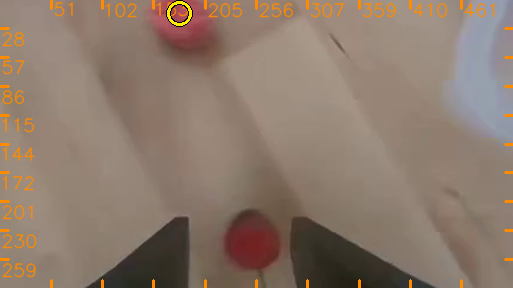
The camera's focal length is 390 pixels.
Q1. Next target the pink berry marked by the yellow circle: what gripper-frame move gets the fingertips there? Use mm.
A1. Left: 22 mm, up: 58 mm, forward: 66 mm.

